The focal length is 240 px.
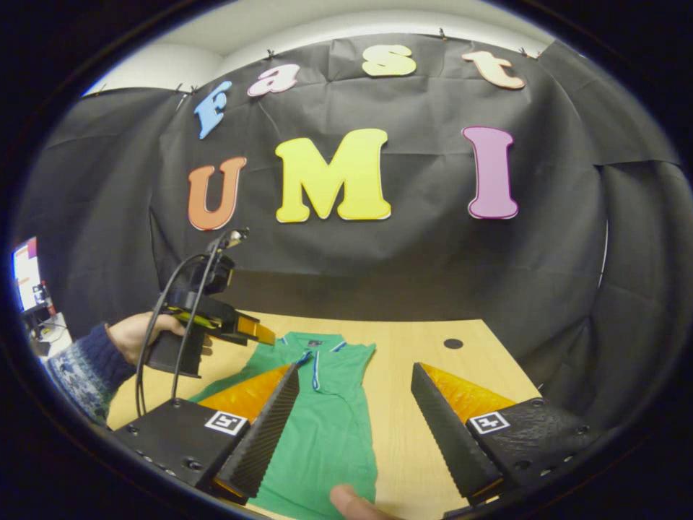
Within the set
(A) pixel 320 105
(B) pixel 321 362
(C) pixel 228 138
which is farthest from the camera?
(C) pixel 228 138

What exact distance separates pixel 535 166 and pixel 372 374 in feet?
2.570

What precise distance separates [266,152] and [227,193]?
0.210 m

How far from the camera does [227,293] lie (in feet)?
2.547

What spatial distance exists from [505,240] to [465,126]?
39.9cm

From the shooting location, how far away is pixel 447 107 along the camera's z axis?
509mm

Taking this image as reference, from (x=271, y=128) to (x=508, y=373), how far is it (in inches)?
40.92

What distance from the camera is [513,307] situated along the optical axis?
57.7cm

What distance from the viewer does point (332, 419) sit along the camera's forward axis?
29.9 centimetres

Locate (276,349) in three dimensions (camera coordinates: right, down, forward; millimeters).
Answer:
(-180, 255, 526)

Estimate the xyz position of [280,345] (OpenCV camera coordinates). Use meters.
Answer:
(-0.174, 0.250, 0.549)

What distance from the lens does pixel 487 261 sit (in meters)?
0.582

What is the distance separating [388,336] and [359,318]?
133 millimetres

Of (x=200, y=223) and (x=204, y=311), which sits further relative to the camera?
(x=200, y=223)

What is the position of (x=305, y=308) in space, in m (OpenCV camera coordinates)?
(-0.134, 0.179, 0.734)

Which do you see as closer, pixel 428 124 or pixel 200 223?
pixel 428 124

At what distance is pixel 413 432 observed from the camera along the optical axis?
10.05 inches

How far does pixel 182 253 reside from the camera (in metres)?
0.788

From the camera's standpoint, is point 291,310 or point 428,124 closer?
point 428,124

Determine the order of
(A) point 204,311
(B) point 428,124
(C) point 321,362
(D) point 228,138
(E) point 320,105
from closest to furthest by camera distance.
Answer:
(A) point 204,311, (C) point 321,362, (B) point 428,124, (E) point 320,105, (D) point 228,138

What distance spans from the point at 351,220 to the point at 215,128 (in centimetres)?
73.7

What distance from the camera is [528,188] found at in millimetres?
486

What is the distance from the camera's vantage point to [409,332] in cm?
62.2
